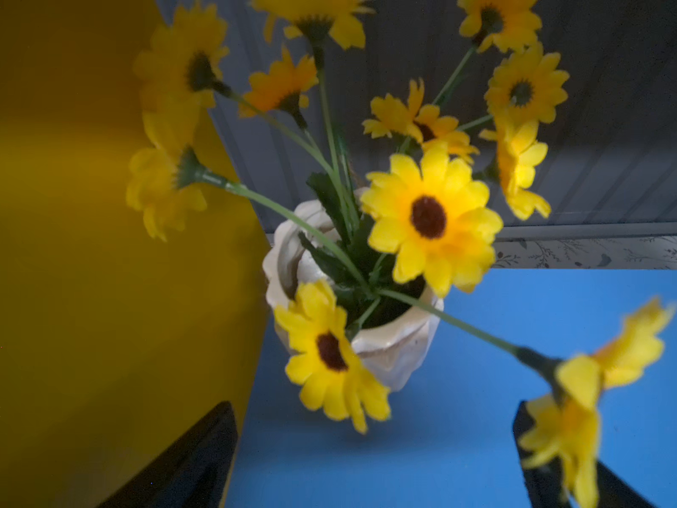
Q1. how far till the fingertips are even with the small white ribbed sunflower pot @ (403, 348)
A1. About 0.029 m

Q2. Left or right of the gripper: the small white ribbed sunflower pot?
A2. Right

